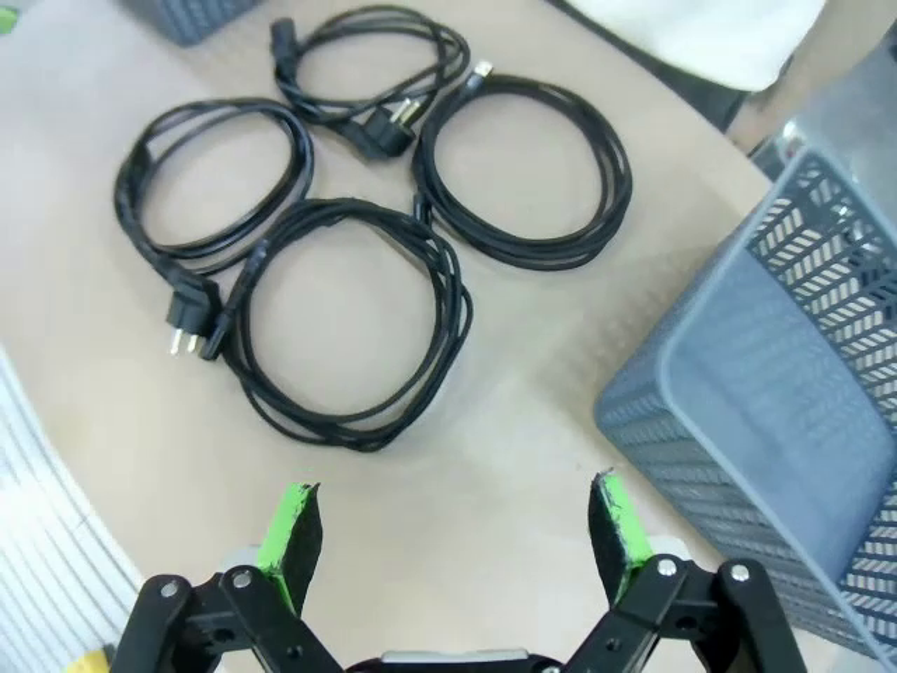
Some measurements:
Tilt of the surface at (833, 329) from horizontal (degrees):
86
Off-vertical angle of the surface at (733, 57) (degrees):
22
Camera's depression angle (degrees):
76
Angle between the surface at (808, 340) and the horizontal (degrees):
0
